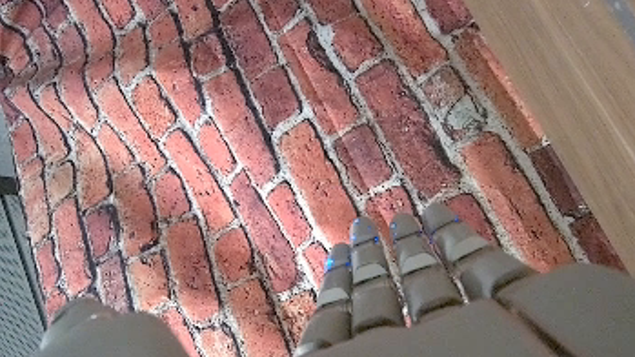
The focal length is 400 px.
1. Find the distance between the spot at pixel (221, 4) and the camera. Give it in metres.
0.772
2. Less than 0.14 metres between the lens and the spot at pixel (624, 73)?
no
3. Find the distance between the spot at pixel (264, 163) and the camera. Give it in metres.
0.609
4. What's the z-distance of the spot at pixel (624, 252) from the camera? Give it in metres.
0.469
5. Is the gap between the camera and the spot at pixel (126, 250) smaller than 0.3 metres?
no
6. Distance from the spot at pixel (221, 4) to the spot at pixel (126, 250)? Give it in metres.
0.437
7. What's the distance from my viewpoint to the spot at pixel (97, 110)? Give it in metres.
0.781
